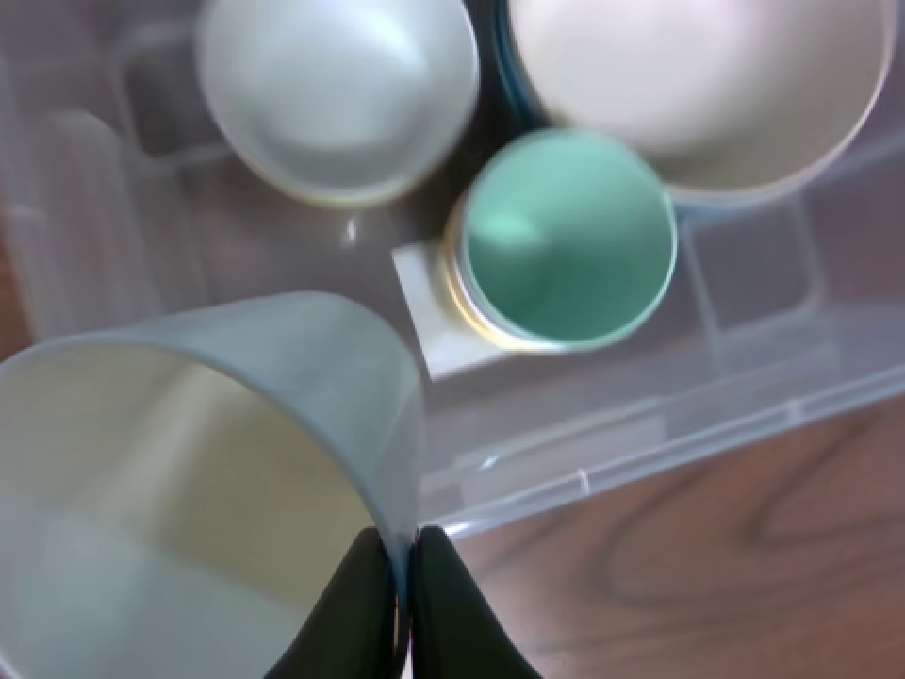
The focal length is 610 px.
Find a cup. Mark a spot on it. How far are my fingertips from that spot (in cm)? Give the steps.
Where the fingertips would meet: pixel (382, 557), depth: about 9.5 cm
Cup: pixel (562, 232), depth: about 27.6 cm
Forward = object depth - fingertip depth = 27.6 - 9.5 = 18.1 cm
Right of the fingertips: about 7.9 cm
Down from the fingertips: about -8.2 cm
Distance = sqrt(forward^2 + right^2 + down^2) = sqrt(18.1^2 + 7.9^2 + (-8.2)^2) = 21.4 cm
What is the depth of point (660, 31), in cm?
31.3
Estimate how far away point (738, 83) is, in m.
0.30
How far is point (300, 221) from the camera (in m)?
0.33
